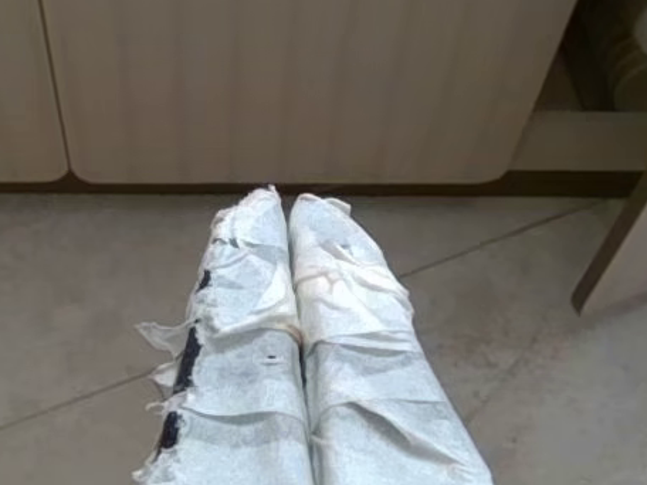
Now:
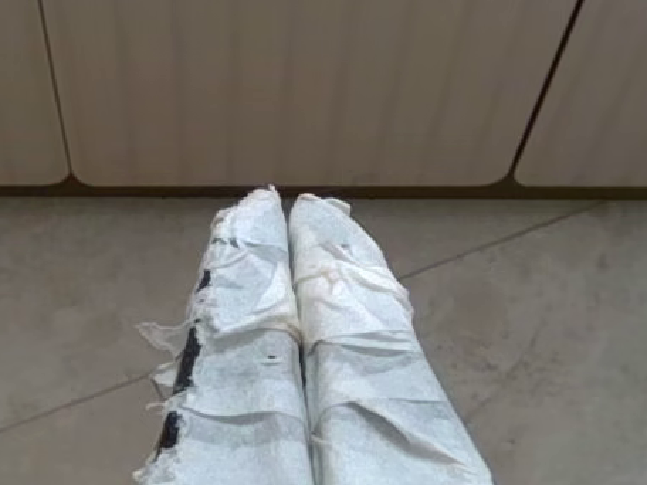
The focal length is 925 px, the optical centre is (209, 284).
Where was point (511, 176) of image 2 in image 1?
[509, 174]
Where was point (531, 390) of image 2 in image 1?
[531, 388]
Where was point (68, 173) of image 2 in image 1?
[68, 171]
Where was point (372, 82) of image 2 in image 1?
[372, 80]
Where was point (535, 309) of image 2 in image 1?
[535, 307]
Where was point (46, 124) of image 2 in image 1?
[45, 121]
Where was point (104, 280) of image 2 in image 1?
[103, 277]
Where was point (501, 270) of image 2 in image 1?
[501, 268]
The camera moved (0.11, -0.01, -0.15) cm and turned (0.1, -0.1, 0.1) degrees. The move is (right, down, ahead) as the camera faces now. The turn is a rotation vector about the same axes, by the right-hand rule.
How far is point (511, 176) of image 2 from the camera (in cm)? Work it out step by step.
In image 1: (509, 174)
Lens distortion: small
Without the rotation = (509, 174) rotated by (-0.1, 0.1, -0.1) degrees = (511, 175)
Shift in y = 175 - 176 = -1 px, too small to triangulate
Depth: about 94.3 cm
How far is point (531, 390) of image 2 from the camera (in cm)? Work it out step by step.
In image 1: (531, 388)
Lens distortion: small
Without the rotation = (531, 388) rotated by (-0.1, 0.1, -0.1) degrees = (533, 389)
Shift in x = 533 - 531 = 2 px, too small to triangulate
Depth: about 84.7 cm
